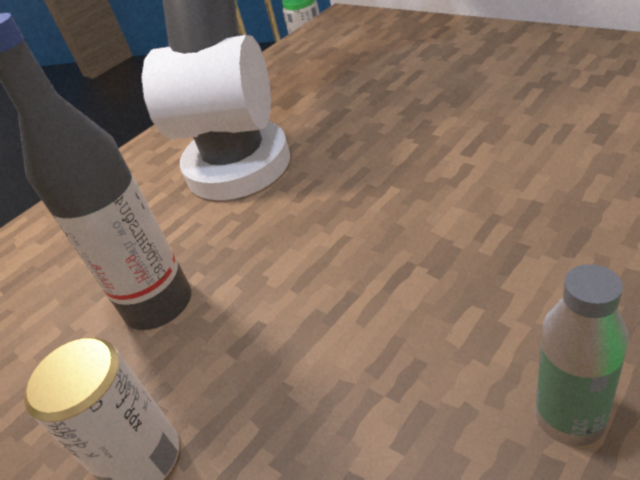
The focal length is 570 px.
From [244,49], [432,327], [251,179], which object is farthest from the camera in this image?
[251,179]

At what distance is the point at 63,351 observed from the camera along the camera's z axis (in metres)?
0.399

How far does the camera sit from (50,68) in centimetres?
361.0

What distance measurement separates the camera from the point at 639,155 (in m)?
0.610

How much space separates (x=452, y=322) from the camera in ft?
1.638

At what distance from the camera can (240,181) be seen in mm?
683

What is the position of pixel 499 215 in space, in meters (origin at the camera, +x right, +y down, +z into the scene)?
(0.186, -0.025, 0.586)

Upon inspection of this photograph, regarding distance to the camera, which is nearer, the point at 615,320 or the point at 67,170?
the point at 615,320

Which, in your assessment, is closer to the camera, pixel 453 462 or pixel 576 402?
pixel 576 402

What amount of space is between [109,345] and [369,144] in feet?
1.452

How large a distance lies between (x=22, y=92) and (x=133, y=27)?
10.665ft

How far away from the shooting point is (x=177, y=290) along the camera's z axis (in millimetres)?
565

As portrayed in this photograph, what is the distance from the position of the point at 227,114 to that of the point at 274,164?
0.093 metres

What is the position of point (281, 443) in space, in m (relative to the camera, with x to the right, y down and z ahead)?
(-0.030, 0.161, 0.448)

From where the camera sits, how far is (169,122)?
0.653 meters

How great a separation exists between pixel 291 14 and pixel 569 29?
66.3 centimetres

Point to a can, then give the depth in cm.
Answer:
(101, 412), 37.2 cm

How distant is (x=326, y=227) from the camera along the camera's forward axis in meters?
0.628
